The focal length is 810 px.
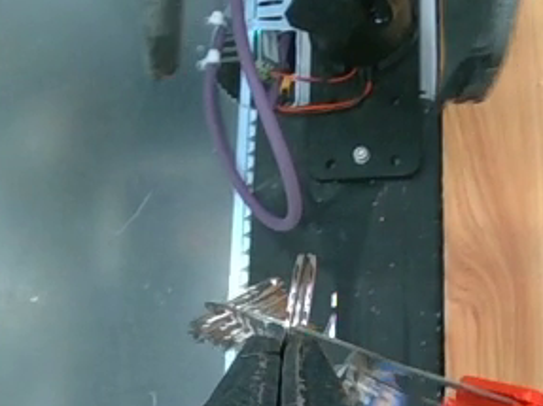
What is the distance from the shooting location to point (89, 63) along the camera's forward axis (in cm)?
59.1

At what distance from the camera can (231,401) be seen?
107 millimetres

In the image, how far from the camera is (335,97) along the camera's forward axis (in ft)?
1.708

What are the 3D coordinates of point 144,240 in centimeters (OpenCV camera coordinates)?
(-8.3, 2.5, 53.5)

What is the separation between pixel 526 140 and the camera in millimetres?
488

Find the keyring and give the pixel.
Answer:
[254,314]

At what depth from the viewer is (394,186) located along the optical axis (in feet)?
1.636

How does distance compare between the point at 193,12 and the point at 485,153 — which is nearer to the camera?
the point at 485,153

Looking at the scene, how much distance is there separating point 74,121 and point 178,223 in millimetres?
116

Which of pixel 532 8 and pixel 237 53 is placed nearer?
pixel 532 8

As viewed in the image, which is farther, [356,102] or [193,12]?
[193,12]

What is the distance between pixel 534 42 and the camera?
19.93 inches

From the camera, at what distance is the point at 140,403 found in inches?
19.71

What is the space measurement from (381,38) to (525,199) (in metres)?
0.126

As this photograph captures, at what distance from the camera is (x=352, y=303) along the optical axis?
0.482 metres

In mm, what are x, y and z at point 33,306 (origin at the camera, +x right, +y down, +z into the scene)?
(-160, 70, 543)

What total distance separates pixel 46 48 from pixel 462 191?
1.057ft

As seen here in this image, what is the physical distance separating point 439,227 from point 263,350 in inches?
14.59
